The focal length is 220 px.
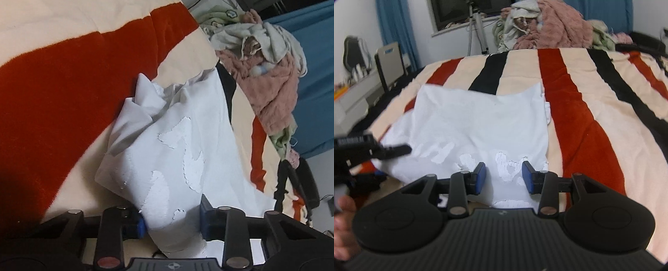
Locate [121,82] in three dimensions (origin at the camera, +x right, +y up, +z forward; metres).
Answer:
(-0.044, 0.052, 0.206)

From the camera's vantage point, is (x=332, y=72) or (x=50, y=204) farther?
(x=332, y=72)

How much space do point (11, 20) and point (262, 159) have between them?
639 millimetres

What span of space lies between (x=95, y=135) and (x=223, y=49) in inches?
46.55

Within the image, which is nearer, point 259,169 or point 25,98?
point 25,98

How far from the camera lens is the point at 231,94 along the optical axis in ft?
1.846

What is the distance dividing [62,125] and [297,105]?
1.976 m

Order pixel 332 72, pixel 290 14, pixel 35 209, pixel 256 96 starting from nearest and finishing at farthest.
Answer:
pixel 35 209 → pixel 256 96 → pixel 290 14 → pixel 332 72

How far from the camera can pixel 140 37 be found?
0.914 feet

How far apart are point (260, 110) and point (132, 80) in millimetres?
1127

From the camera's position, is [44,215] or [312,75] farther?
[312,75]

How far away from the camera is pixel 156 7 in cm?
38.1

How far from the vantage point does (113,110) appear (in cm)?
18.2

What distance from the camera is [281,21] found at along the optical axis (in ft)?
4.255

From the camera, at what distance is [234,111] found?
1.753ft

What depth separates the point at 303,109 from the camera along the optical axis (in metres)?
1.682

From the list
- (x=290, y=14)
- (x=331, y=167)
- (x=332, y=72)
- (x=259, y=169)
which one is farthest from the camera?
(x=331, y=167)

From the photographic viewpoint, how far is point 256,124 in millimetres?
640

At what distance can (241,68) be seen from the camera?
3.782ft

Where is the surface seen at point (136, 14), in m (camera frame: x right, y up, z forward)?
(-0.048, 0.185, 0.298)

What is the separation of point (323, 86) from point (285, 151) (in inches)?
29.96

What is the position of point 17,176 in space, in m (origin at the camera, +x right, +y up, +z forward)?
(-0.083, -0.021, 0.099)

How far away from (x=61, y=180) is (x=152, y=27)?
28.7cm
